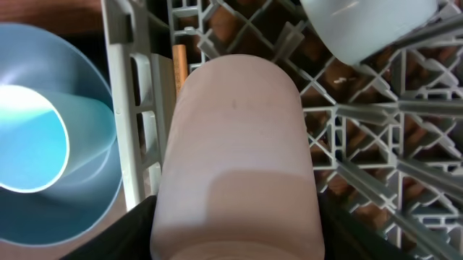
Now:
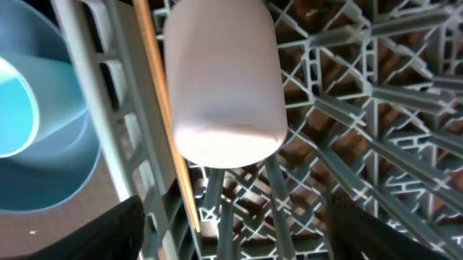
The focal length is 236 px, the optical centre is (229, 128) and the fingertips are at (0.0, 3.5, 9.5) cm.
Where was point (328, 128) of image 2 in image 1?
[348, 193]
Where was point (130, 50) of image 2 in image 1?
[164, 102]
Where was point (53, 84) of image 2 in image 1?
[87, 123]
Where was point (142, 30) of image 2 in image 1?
[177, 82]
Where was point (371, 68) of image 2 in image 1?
[397, 140]
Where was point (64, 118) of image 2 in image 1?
[92, 153]
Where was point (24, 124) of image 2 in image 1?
[55, 160]
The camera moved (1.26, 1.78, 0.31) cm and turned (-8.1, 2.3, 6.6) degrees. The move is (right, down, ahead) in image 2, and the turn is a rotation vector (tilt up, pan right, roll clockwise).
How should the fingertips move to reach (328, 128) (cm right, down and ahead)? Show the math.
In image 1: (348, 193)
Lens distortion: small
Without the rotation = (348, 193) rotated by (8.1, -2.3, -6.6) degrees = (338, 145)
Parallax in y = 145 - 128 = 17 px
Pixels from centre = 145 - 128 = 17 px
Depth = (focal length * move down - pixels from centre * move ahead) / parallax = (236 * 1.78 - 17 * 0.31) / 17 = (420.08 - 5.27) / 17 = 414.81 / 17 = 24.4 cm
Right of the camera = (x - centre x) * depth / focal length = (328 - 229) * 24.4 / 236 = 10.2 cm
Down from the camera = (y - centre y) * depth / focal length = (128 - 128) * 24.4 / 236 = 0.0 cm
From the fingertips = (right, down, depth) - fingertips = (10.2, 0.0, 24.4) - (0.0, 3.5, 9.5) = (10.2, -3.5, 14.9) cm
Between the fingers? no
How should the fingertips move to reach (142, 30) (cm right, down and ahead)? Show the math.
In image 1: (177, 82)
Lens distortion: small
Without the rotation = (177, 82) rotated by (8.1, -2.3, -6.6) degrees = (158, 53)
Parallax in y = 53 - 30 = 23 px
Pixels from centre = 53 - 128 = -75 px
Depth = (focal length * move down - pixels from centre * move ahead) / parallax = (236 * 1.78 - (-75) * 0.31) / 23 = (420.08 - (-23.25)) / 23 = 443.33 / 23 = 19.3 cm
Right of the camera = (x - centre x) * depth / focal length = (142 - 229) * 19.3 / 236 = -7.1 cm
Down from the camera = (y - centre y) * depth / focal length = (30 - 128) * 19.3 / 236 = -8.0 cm
From the fingertips = (right, down, depth) - fingertips = (-7.1, -8.0, 19.3) - (0.0, 3.5, 9.5) = (-7.1, -11.5, 9.8) cm
Between the fingers? no
